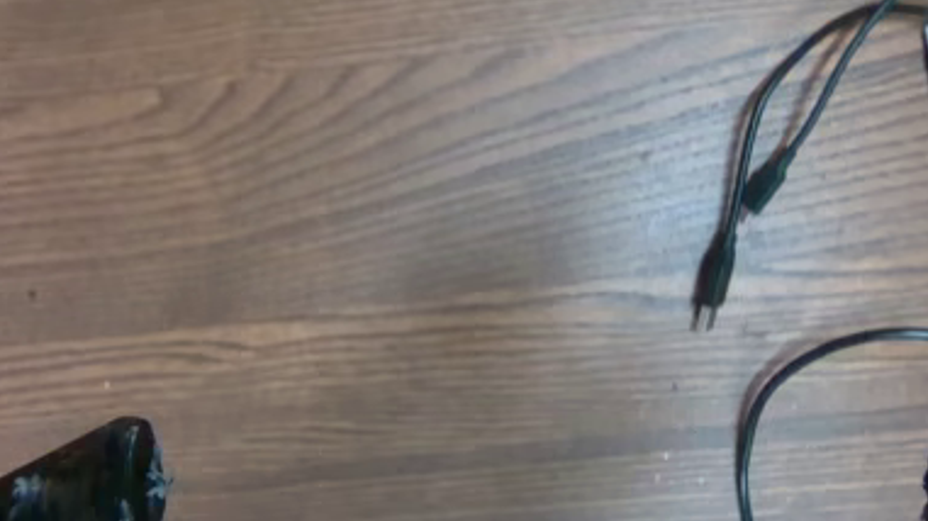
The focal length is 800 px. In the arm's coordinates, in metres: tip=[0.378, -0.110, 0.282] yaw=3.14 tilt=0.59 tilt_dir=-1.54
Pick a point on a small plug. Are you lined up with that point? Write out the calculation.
Small plug: at (766, 181)
Spot straight below the gripper: (563, 337)
Gap right in the picture ≈ 0.098 m
Gap up in the picture ≈ 0.076 m
Picture right, in the arm's axes = (cos(yaw), sin(yaw)) = (cos(3.14), sin(3.14)) = (-1.000, 0.002)
Picture up, in the arm's axes = (-sin(yaw), cos(yaw)) = (-0.002, -1.000)
Move = gap right * picture right + gap up * picture up = 0.098 * (-1.000, 0.002) + 0.076 * (-0.002, -1.000) = (-0.098, -0.076) m
Target = tip + move = (0.378, -0.110) + (-0.098, -0.076) = (0.280, -0.186) m
Length of the move = sqrt((-0.098)^2 + (-0.076)^2) = 0.124 m
Lined up (within 0.02 m)? 0.124 >= 0.02, so no
